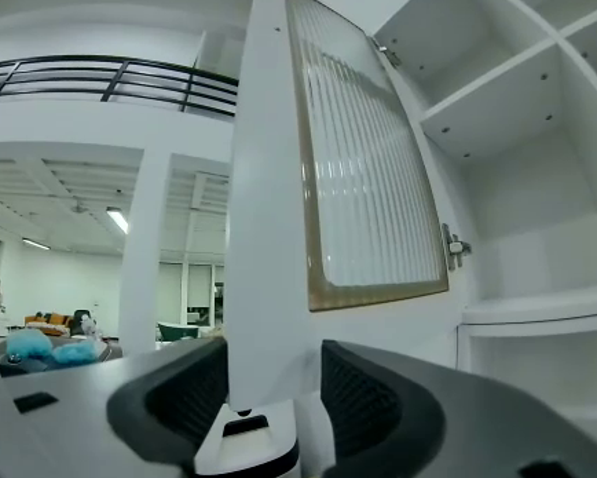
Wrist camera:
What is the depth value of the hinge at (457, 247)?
24.6 centimeters
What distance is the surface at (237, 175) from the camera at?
11.3 centimeters
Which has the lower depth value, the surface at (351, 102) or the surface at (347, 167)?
the surface at (347, 167)
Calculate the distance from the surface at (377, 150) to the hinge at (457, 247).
16.9 centimeters
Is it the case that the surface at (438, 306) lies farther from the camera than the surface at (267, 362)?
yes
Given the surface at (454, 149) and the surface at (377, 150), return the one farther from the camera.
the surface at (454, 149)
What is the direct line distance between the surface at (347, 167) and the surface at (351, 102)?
9.5 centimeters
